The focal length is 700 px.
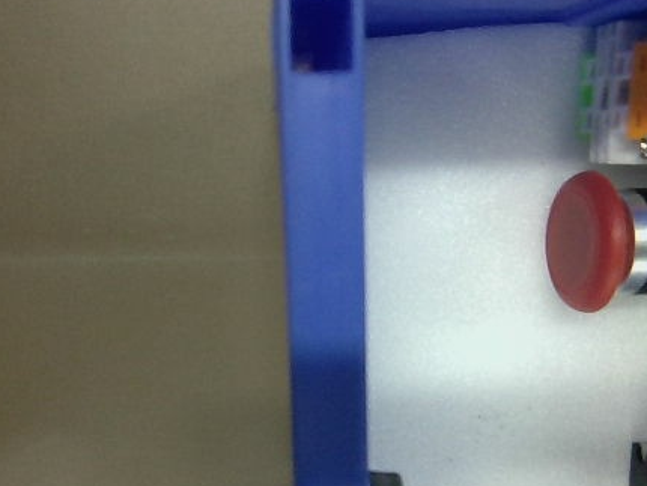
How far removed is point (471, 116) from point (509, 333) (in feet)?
0.24

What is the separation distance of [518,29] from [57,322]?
184mm

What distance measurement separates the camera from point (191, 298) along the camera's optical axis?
24.9 centimetres

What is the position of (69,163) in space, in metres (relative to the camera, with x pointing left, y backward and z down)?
(0.086, -0.235, -0.027)

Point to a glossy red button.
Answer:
(593, 241)

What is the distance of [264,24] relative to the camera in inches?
9.20

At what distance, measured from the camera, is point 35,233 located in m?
0.24

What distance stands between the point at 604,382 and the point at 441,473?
0.06 meters

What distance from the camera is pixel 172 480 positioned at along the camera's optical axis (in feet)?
0.85

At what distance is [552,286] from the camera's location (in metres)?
0.23

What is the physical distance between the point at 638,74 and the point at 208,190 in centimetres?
13.7

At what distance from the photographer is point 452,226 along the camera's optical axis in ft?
0.74

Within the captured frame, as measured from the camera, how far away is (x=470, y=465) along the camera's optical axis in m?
0.24

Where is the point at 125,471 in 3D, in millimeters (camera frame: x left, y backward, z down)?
(75, -258, 86)

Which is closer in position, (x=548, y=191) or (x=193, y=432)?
(x=548, y=191)

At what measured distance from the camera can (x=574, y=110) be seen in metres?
0.22
